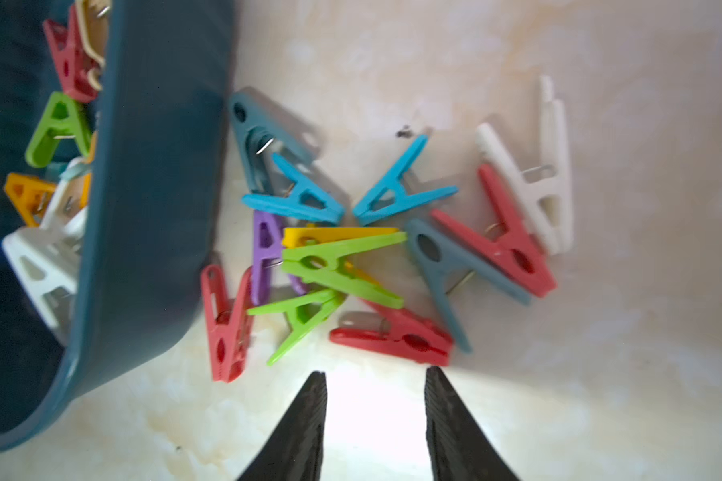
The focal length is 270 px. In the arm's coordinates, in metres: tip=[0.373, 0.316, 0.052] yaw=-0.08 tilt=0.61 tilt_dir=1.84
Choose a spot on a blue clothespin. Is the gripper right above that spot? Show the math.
Blue clothespin: at (404, 201)
Going straight down, the gripper lands at: (393, 362)
Gap right in the picture: about 0.006 m
Gap up in the picture: about 0.068 m
Picture right, in the arm's axes = (cos(yaw), sin(yaw)) = (cos(-0.08), sin(-0.08)) = (0.997, -0.080)
Picture up, in the arm's axes = (-sin(yaw), cos(yaw)) = (0.080, 0.997)
Move = gap right * picture right + gap up * picture up = 0.006 * (0.997, -0.080) + 0.068 * (0.080, 0.997) = (0.011, 0.067) m
Goal = tip + move = (0.373, 0.316) + (0.011, 0.067) = (0.384, 0.383) m
Length of the move = sqrt(0.011^2 + 0.067^2) = 0.068 m
Lined up (within 0.02 m)? 0.068 >= 0.02, so no
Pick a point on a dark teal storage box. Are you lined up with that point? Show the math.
Dark teal storage box: at (167, 75)
Going straight down, the gripper lands at: (393, 362)
Gap right in the picture: about -0.083 m
Gap up in the picture: about 0.110 m
Picture right, in the arm's axes = (cos(yaw), sin(yaw)) = (cos(-0.08), sin(-0.08)) = (0.997, -0.080)
Picture up, in the arm's axes = (-sin(yaw), cos(yaw)) = (0.080, 0.997)
Move = gap right * picture right + gap up * picture up = -0.083 * (0.997, -0.080) + 0.110 * (0.080, 0.997) = (-0.074, 0.116) m
Goal = tip + move = (0.373, 0.316) + (-0.074, 0.116) = (0.299, 0.432) m
Length of the move = sqrt((-0.074)^2 + 0.116^2) = 0.138 m
Lined up (within 0.02 m)? 0.138 >= 0.02, so no
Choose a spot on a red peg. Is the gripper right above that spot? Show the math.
Red peg: at (73, 64)
Going straight down, the gripper lands at: (393, 362)
Gap right in the picture: about -0.196 m
Gap up in the picture: about 0.153 m
Picture right, in the arm's axes = (cos(yaw), sin(yaw)) = (cos(-0.08), sin(-0.08)) = (0.997, -0.080)
Picture up, in the arm's axes = (-sin(yaw), cos(yaw)) = (0.080, 0.997)
Move = gap right * picture right + gap up * picture up = -0.196 * (0.997, -0.080) + 0.153 * (0.080, 0.997) = (-0.183, 0.168) m
Goal = tip + move = (0.373, 0.316) + (-0.183, 0.168) = (0.190, 0.484) m
Length of the move = sqrt((-0.183)^2 + 0.168^2) = 0.248 m
Lined up (within 0.02 m)? 0.248 >= 0.02, so no
